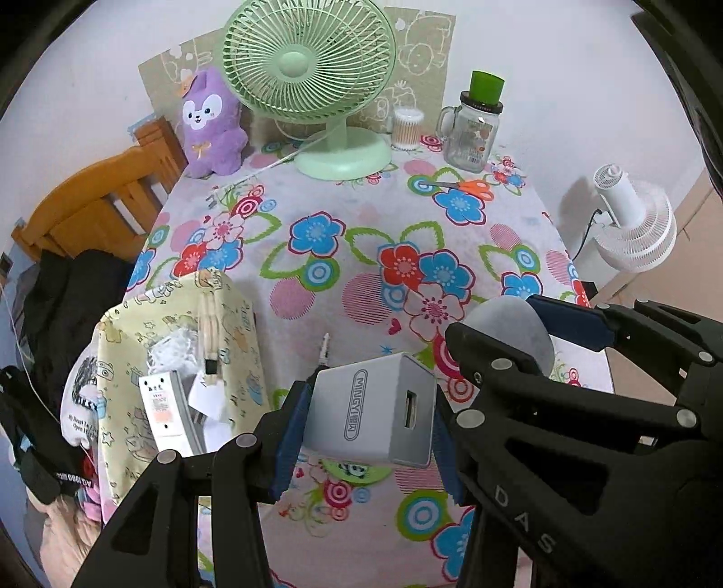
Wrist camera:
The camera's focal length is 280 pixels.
Check if the spot at pixel column 471, row 196 is closer to camera than the case at pixel column 511, row 330.
No

The white adapter at pixel column 165, row 412 closer than the purple plush toy at pixel column 210, row 125?
Yes

what depth is the cotton swab tub at pixel column 407, row 129 at
Measure in millimeters. Roughly is fine.
413 mm

What margin of depth does the flowered tablecloth at pixel column 316, row 235 have over the yellow patterned storage bag at pixel column 181, row 362 in millimeters? Roughly is fine.
118 mm

Where along the depth axis is the green desk fan at pixel column 312, row 86, counting from the camera in millimeters? Roughly is fine.
233 mm

What is the depth value of the spot at pixel column 340, row 408 in millimeters? Roughly is fine.
96 mm

Estimate depth: the spot at pixel column 326, row 177. Measure in millimeters. Roughly is fine.
406 mm

